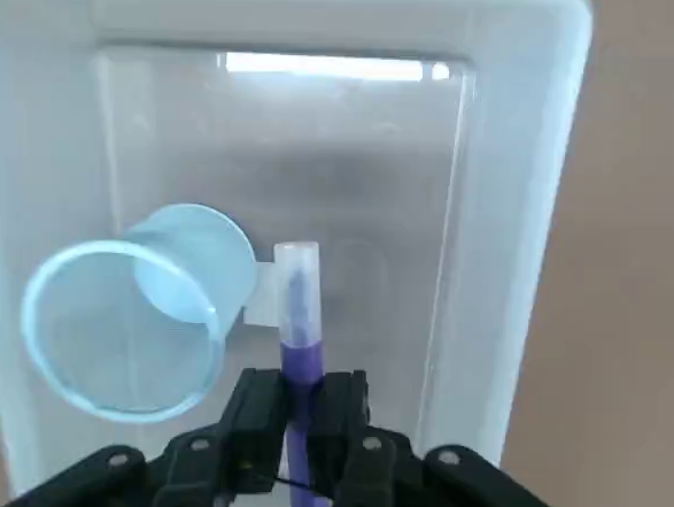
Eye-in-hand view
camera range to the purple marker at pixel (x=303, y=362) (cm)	13.6
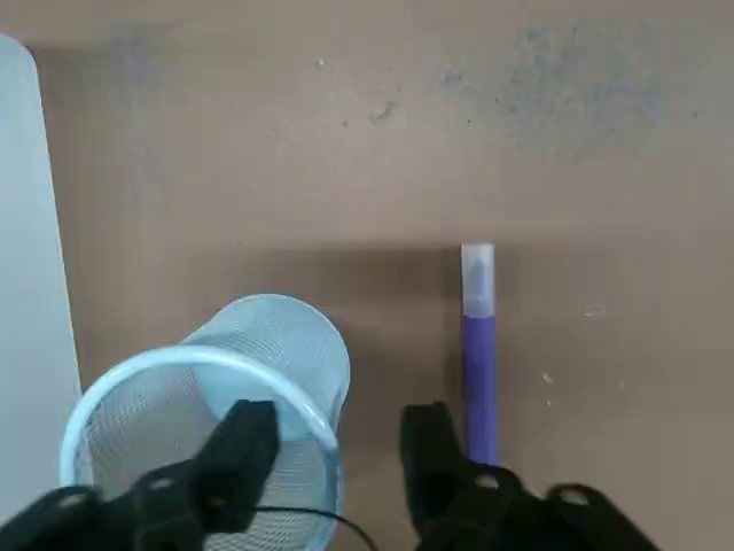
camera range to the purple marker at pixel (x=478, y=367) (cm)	22.4
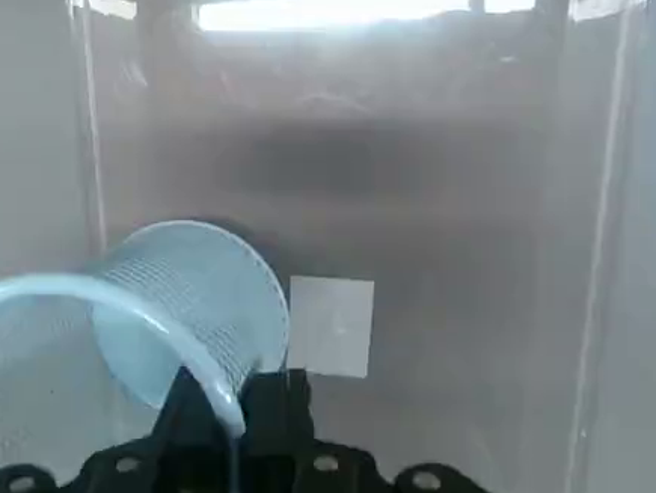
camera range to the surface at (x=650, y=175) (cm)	23.7
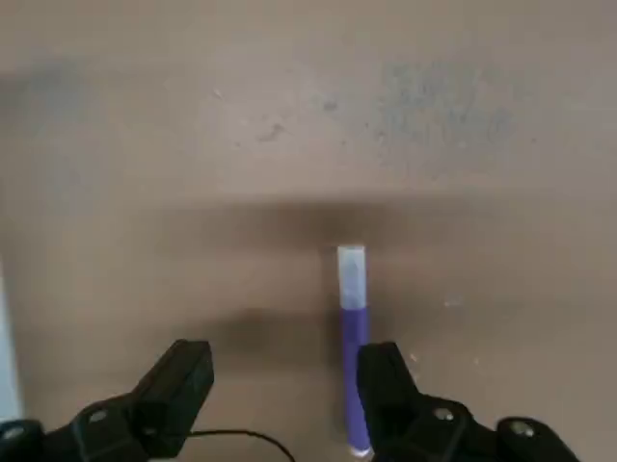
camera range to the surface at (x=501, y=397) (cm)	23.6
